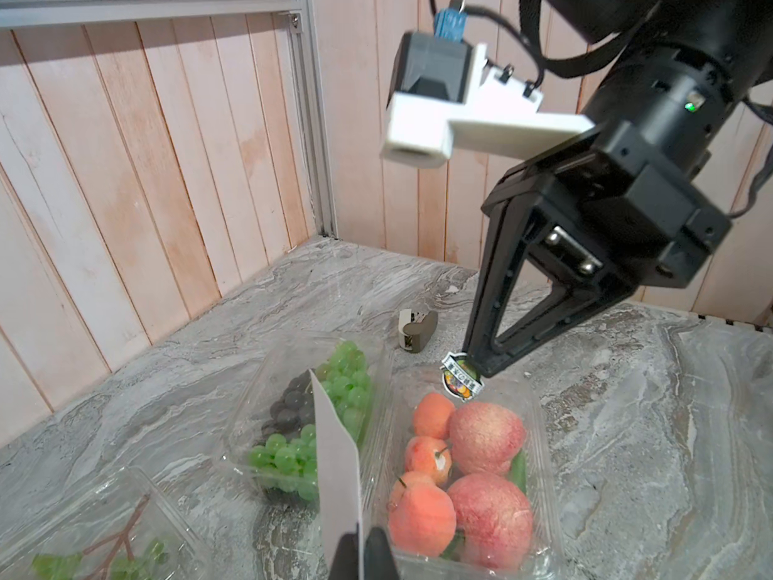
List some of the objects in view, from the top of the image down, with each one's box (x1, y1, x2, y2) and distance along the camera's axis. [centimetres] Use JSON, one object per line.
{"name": "dark grape bunch", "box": [248, 341, 371, 501], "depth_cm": 34.7}
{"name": "red peach", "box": [413, 391, 456, 440], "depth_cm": 37.8}
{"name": "red peach", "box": [449, 402, 526, 476], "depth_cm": 33.4}
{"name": "red peach", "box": [405, 436, 453, 486], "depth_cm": 33.3}
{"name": "red peach", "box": [448, 473, 534, 571], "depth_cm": 28.4}
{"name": "red peach", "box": [387, 483, 457, 557], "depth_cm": 28.0}

